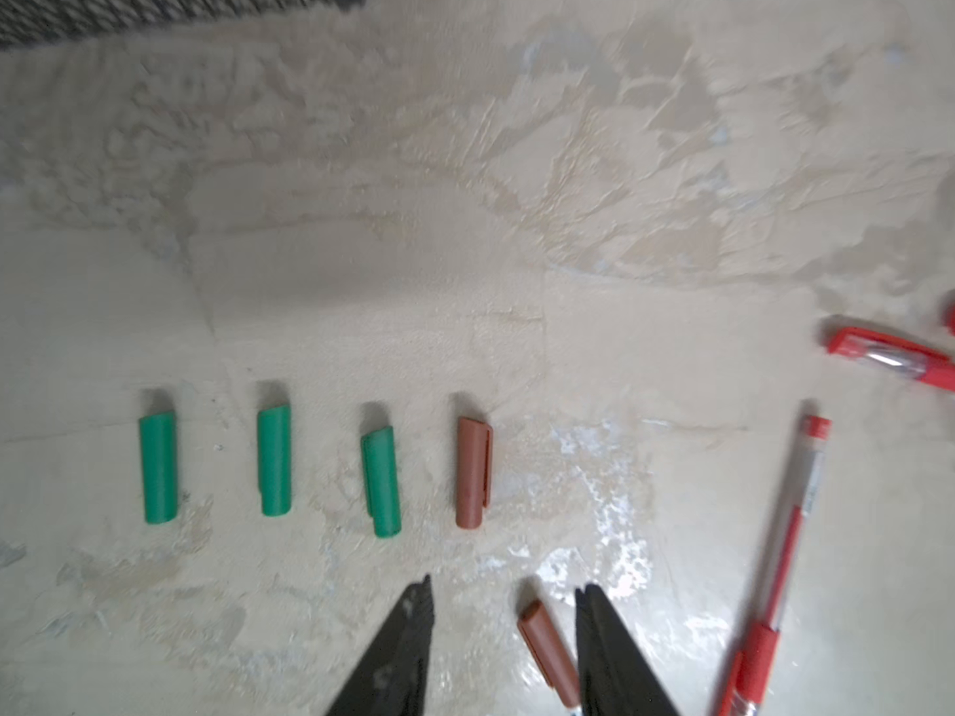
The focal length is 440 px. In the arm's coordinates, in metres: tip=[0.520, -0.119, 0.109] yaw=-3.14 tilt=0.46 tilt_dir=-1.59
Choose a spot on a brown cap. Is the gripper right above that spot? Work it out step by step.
Brown cap: at (473, 431)
Where the gripper would land: (505, 488)
Gap right in the image ≈ -0.013 m
Gap up in the image ≈ 0.024 m
Image right, in the arm's axes = (cos(yaw), sin(yaw)) = (cos(-3.14), sin(-3.14)) = (-1.000, -0.002)
Image up, in the arm's axes = (-sin(yaw), cos(yaw)) = (0.002, -1.000)
Move = gap right * image right + gap up * image up = -0.013 * (-1.000, -0.002) + 0.024 * (0.002, -1.000) = (0.013, -0.024) m
Goal = tip + move = (0.520, -0.119) + (0.013, -0.024) = (0.533, -0.143) m
Distance to move = sqrt(0.013^2 + (-0.024)^2) = 0.027 m
Lined up (within 0.02 m)? 0.027 >= 0.02, so no
